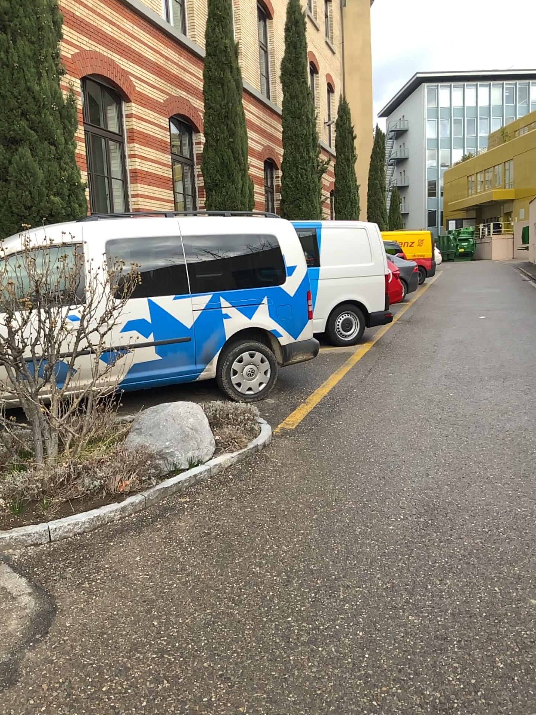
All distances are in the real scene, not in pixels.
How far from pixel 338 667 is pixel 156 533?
139 centimetres

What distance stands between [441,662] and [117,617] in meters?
1.32

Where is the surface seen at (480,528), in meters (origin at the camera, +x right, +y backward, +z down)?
(1.14, -3.18, 0.95)

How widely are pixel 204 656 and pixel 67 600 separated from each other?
2.48 feet

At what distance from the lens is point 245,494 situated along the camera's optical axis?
3.74 meters

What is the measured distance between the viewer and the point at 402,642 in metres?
2.32

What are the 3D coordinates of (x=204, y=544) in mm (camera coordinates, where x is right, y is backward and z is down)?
(-332, -3131, 1027)

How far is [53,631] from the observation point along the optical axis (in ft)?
8.01

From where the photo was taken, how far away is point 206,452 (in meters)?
4.07

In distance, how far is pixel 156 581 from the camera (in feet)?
9.16

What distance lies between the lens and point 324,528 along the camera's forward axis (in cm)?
327

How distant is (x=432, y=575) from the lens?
2.77 m

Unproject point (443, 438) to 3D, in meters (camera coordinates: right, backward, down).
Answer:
(1.32, -4.42, 0.66)

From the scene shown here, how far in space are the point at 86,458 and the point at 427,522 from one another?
6.69ft

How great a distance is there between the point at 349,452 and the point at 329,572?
61.8 inches

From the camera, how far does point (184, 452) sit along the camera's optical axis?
156 inches

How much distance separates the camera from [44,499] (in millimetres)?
3402
